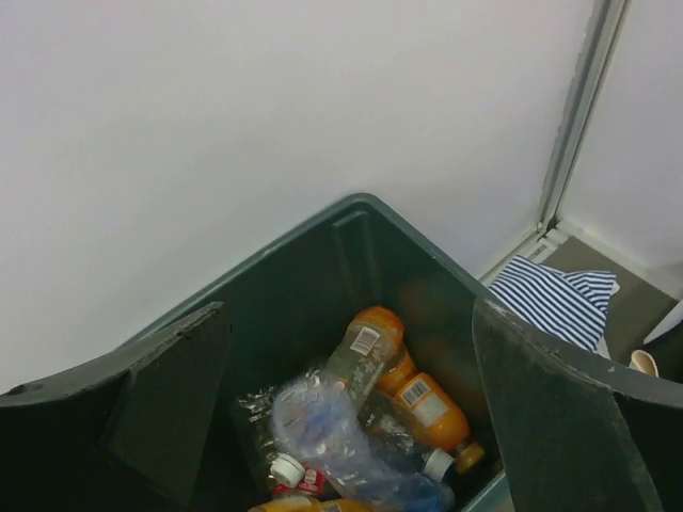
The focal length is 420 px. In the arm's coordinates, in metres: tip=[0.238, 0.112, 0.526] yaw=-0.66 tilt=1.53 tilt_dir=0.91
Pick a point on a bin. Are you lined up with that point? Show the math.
Bin: at (354, 256)
Spot straight below the gripper: (391, 474)
Offset right in the picture ≈ -0.024 m
Offset up in the picture ≈ 0.200 m
Picture right, in the arm's axes = (cos(yaw), sin(yaw)) = (cos(-0.66), sin(-0.66)) = (0.790, -0.613)
Picture up, in the arm's axes = (-sin(yaw), cos(yaw)) = (0.613, 0.790)
Move = offset right · picture right + offset up · picture up = -0.024 · (0.790, -0.613) + 0.200 · (0.613, 0.790) = (0.104, 0.173) m
Target = tip + move = (0.238, 0.112) + (0.104, 0.173) = (0.342, 0.285) m
Length of the move = √(0.104² + 0.173²) = 0.202 m
Lined up (within 0.02 m)? 0.202 ≥ 0.02, so no
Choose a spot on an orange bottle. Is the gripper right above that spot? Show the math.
Orange bottle: at (442, 418)
Spot straight below the gripper: (391, 474)
Offset right in the picture ≈ 0.059 m
Offset up in the picture ≈ 0.069 m
Picture right, in the arm's axes = (cos(yaw), sin(yaw)) = (cos(-0.66), sin(-0.66)) = (0.790, -0.613)
Picture up, in the arm's axes = (-sin(yaw), cos(yaw)) = (0.613, 0.790)
Move = offset right · picture right + offset up · picture up = 0.059 · (0.790, -0.613) + 0.069 · (0.613, 0.790) = (0.089, 0.018) m
Target = tip + move = (0.238, 0.112) + (0.089, 0.018) = (0.327, 0.130) m
Length of the move = √(0.089² + 0.018²) = 0.091 m
Lined up (within 0.02 m)? 0.091 ≥ 0.02, so no
